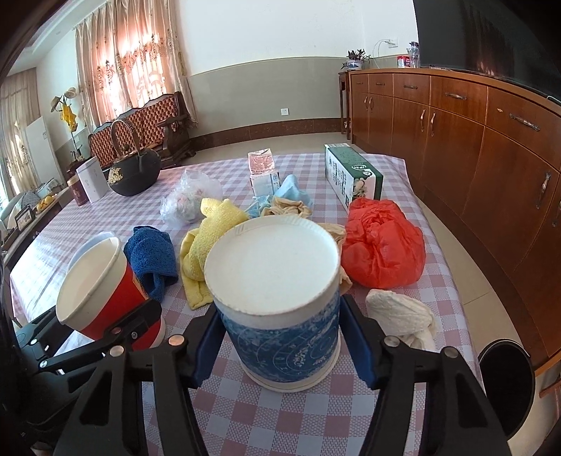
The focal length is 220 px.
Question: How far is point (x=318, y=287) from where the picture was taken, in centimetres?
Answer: 7.3 centimetres

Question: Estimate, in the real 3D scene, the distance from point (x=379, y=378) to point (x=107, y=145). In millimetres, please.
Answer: 3233 millimetres

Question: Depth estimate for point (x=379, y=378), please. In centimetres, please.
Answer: 5.6 centimetres

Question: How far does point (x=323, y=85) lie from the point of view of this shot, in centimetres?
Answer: 207.6 centimetres

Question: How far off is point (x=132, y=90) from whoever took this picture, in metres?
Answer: 1.830 metres

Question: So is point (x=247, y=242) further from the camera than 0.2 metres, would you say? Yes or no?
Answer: no

